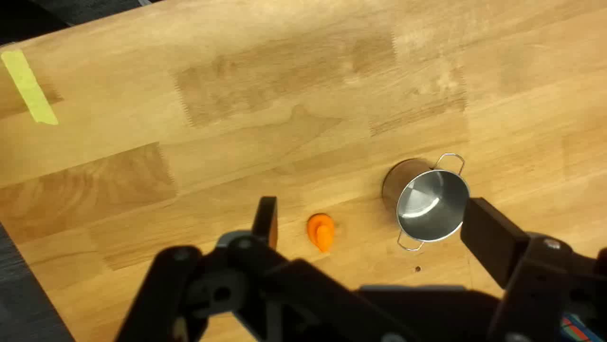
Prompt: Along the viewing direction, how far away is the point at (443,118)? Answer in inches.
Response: 18.3 inches

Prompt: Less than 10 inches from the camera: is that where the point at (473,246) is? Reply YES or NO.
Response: YES

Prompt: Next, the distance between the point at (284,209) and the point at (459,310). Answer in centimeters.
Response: 40.2 centimeters

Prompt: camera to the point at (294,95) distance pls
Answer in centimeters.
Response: 44.0 centimeters

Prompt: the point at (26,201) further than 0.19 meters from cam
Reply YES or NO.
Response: YES

